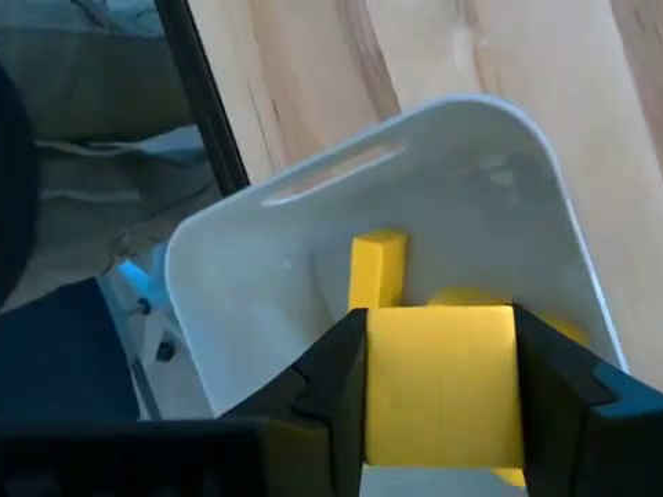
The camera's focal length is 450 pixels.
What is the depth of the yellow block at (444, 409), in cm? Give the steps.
Real size ≈ 3.0 cm
Opposite edges: (444, 307), (444, 465)
Apparent size = 465 - 307 = 158 px
Depth = focal length * real size / apparent size = 450 * 3.0 / 158 = 8.5 cm
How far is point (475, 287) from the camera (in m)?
0.201
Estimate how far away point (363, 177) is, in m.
0.205
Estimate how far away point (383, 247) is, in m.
0.193
